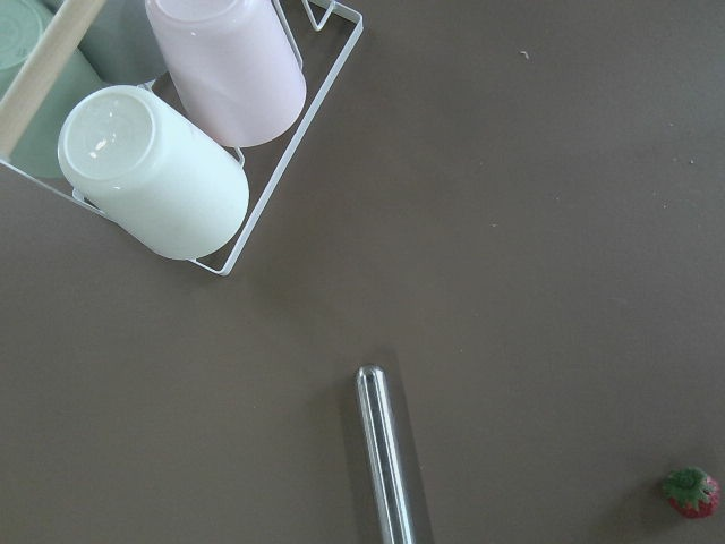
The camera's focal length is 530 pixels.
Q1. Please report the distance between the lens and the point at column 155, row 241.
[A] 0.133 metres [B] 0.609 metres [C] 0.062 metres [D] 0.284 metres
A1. [D]

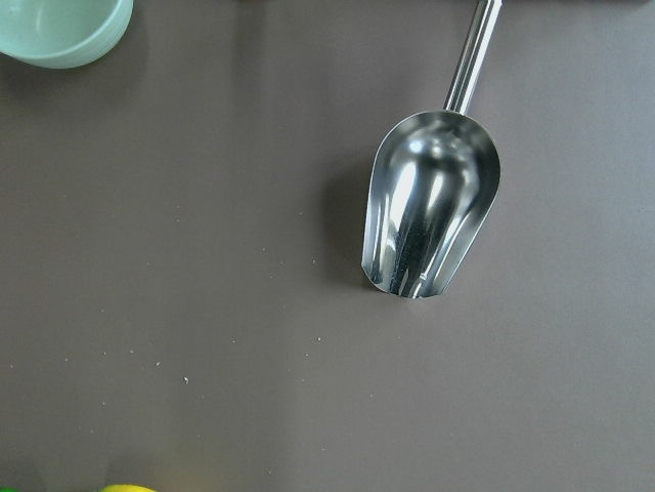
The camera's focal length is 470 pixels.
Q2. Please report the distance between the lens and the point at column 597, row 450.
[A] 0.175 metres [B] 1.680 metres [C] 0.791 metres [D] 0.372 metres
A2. [D]

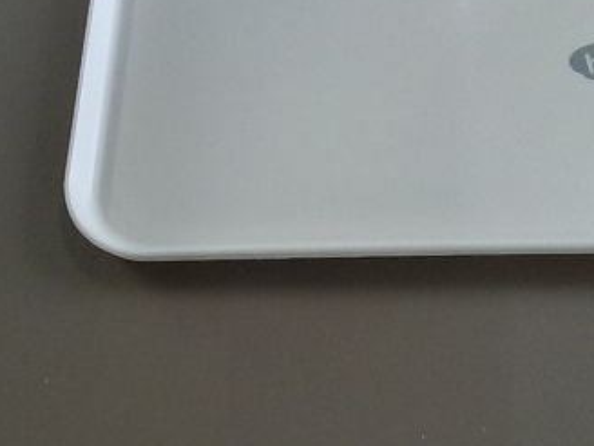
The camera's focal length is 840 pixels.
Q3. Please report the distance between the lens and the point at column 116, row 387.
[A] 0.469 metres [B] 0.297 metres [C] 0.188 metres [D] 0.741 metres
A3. [B]

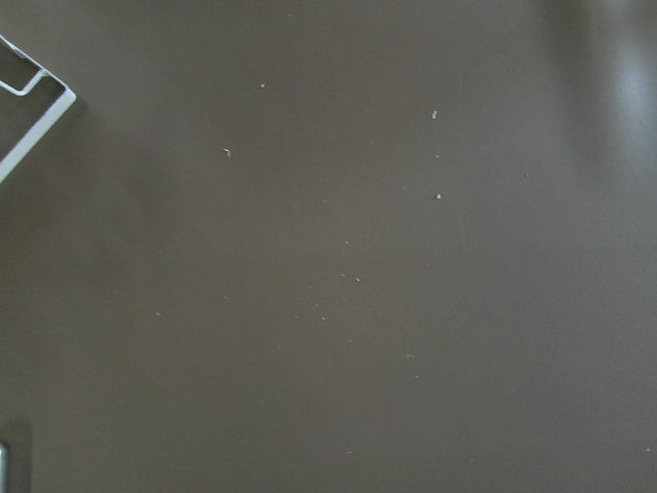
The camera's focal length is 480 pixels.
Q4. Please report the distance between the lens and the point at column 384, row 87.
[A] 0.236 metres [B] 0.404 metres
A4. [B]

